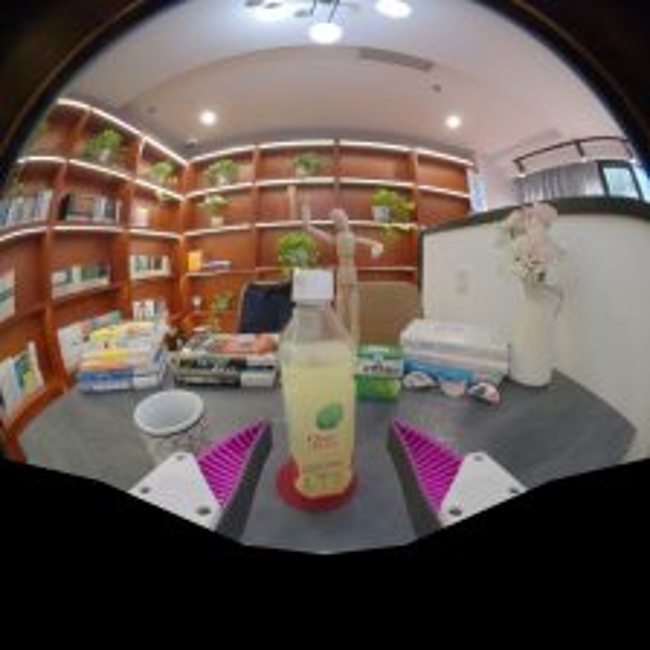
If you measured from the camera, how much farther would the spot at pixel (271, 274) be than the red coaster at (317, 503)?
The gap is 226 centimetres.
How do the spot at pixel (404, 317) and the spot at pixel (248, 355) compare, which is closer to the camera?
The spot at pixel (248, 355), I think.
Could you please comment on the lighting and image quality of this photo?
The room is brightly lit by ceiling lights, but the image is rather soft and low in detail, with strong fisheye distortion.
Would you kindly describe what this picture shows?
A fisheye view shows a gripper with purple ribbed fingers on either side of a bottle of pale yellow drink on a dark table, with books, a cup, a wooden mannequin and a vase of flowers nearby and wooden shelves behind.
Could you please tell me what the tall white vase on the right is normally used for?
It is normally used for holding and displaying flowers.
